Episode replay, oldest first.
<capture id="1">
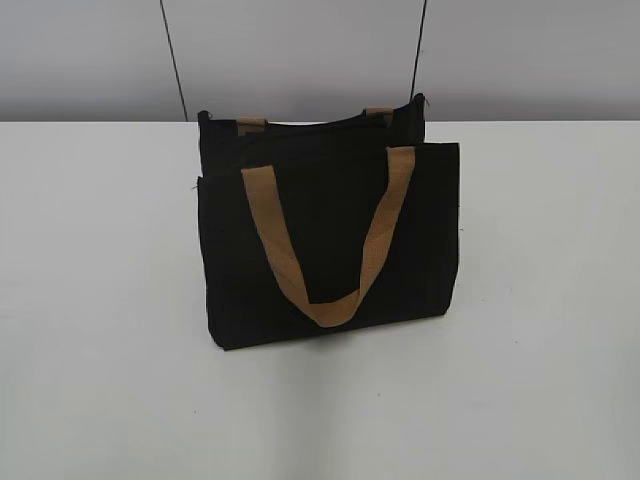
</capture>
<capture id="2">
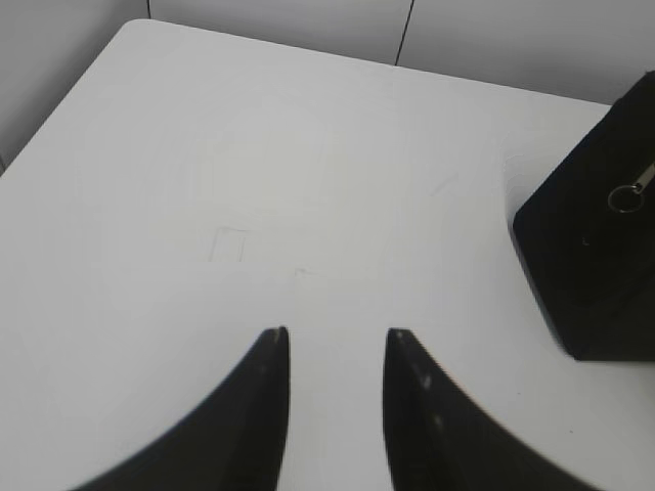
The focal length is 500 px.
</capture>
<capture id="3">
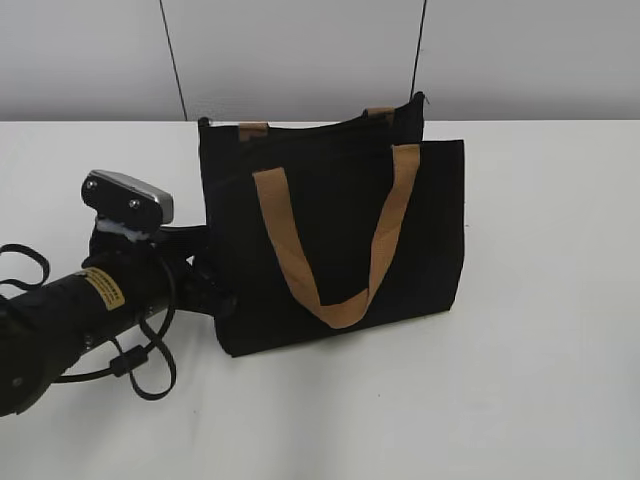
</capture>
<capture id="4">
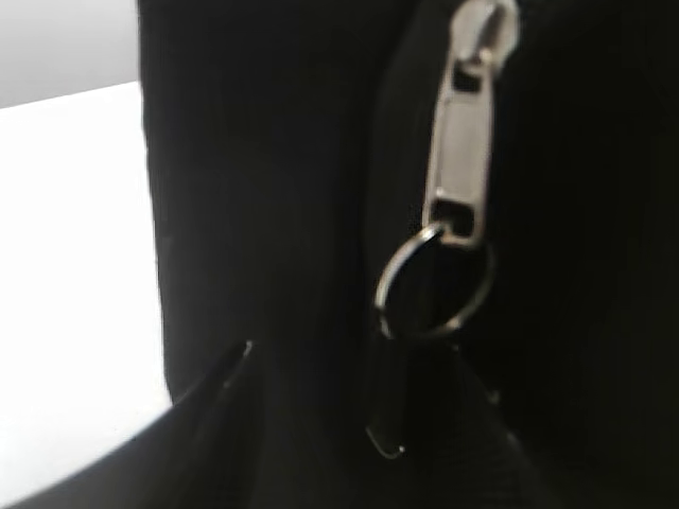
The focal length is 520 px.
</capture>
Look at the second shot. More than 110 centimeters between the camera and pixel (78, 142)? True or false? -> False
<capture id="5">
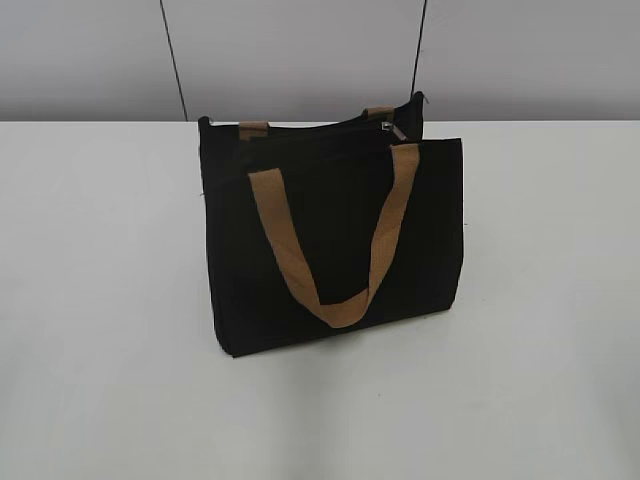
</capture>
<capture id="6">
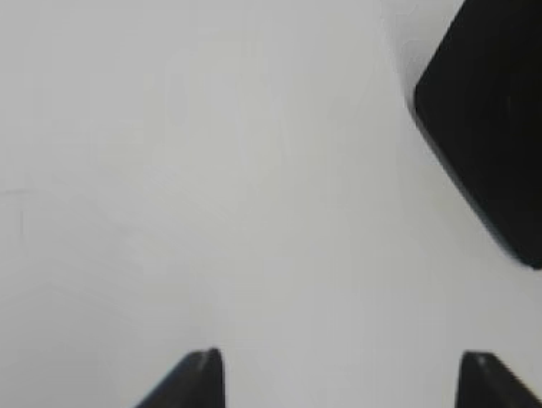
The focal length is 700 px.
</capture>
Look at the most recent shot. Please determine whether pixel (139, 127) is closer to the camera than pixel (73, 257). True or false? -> False
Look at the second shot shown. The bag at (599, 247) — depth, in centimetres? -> 38.3 centimeters
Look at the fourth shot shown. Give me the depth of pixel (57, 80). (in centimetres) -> 44.9 centimeters
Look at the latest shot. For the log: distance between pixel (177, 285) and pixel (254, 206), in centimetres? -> 7.1 centimeters
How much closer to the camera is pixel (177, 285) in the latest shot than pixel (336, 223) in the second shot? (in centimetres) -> 7.6 centimeters
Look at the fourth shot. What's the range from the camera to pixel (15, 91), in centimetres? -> 43.5 centimeters
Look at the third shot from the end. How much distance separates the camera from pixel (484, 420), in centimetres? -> 8.6 centimeters
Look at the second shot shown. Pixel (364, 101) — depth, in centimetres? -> 60.6 centimeters
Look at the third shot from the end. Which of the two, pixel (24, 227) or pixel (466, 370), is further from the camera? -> Pixel (24, 227)
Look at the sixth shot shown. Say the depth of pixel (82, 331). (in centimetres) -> 36.5 centimeters
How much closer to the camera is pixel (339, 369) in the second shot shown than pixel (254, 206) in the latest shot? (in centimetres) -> 5.9 centimeters
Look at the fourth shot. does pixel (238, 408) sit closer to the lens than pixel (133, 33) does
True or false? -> True
